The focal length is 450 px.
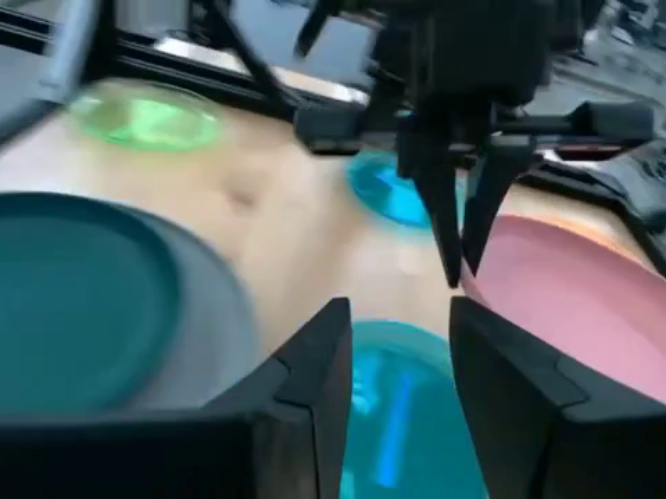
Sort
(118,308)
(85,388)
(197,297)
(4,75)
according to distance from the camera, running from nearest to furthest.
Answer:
(85,388) → (118,308) → (197,297) → (4,75)

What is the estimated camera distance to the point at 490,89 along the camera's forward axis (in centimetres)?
19.6

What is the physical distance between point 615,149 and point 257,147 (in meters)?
0.37

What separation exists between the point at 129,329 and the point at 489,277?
0.22m

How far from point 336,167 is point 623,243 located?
14.81 inches

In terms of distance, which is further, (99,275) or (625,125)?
(99,275)

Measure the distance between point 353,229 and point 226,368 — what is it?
20.5 cm

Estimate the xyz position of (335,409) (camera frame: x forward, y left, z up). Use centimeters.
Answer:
(8.2, 0.0, -2.9)

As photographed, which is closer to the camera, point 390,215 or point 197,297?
point 197,297

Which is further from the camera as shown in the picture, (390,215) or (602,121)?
(390,215)

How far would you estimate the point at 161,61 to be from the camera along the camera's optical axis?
1.952ft

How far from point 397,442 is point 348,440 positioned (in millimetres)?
31

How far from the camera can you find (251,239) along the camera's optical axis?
0.40 meters

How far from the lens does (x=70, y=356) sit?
0.838ft

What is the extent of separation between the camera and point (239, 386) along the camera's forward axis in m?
0.07

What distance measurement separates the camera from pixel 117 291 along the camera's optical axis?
295mm

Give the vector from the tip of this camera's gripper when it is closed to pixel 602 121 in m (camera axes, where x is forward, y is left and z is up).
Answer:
(0.115, -0.122, 0.084)

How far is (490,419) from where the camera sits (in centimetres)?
7.9

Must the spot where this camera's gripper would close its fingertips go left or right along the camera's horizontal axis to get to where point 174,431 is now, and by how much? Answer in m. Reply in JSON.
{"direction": "left", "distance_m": 0.028}

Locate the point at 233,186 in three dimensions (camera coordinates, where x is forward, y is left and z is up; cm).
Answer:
(45.1, 9.7, 6.2)

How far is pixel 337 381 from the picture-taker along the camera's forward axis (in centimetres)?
8.4

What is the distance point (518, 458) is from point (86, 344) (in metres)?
0.26

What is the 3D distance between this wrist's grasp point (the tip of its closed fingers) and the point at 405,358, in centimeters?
23.7

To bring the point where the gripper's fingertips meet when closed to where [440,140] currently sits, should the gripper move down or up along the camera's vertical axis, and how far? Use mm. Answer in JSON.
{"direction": "up", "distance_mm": 75}

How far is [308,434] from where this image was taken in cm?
6.1

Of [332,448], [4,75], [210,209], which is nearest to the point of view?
[332,448]

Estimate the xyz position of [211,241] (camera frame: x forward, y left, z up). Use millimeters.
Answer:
(383, 100, 6)
